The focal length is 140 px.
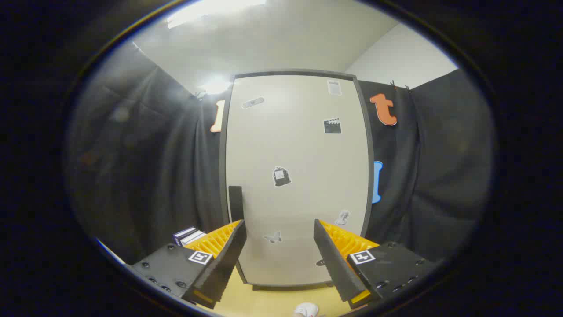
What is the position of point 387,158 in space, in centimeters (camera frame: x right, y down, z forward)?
(64.3, -4.0, 74.2)

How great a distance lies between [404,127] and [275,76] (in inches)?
35.77

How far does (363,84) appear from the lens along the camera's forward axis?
2.522 ft

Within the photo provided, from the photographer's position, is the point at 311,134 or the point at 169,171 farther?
the point at 169,171

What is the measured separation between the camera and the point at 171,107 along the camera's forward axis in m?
0.66

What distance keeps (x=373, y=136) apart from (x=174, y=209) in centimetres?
131.1

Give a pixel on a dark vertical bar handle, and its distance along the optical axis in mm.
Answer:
(235, 203), 290 mm

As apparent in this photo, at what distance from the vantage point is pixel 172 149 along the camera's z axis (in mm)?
689

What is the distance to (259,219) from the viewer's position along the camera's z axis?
1.008 ft

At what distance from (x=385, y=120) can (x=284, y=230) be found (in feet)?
3.06

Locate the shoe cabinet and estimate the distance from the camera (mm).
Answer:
(297,176), 317 mm

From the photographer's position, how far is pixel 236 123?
32.5cm

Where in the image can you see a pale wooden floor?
(260,301)

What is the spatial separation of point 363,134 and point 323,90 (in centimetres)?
17.0

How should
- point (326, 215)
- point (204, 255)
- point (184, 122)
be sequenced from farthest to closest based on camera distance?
point (184, 122)
point (326, 215)
point (204, 255)

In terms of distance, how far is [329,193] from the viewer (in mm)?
315

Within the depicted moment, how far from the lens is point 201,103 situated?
1014mm

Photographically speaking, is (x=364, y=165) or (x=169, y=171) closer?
(x=364, y=165)

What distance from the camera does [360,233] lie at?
1.012 feet

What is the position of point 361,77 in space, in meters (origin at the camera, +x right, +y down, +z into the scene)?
(0.965, -1.260, 1.317)
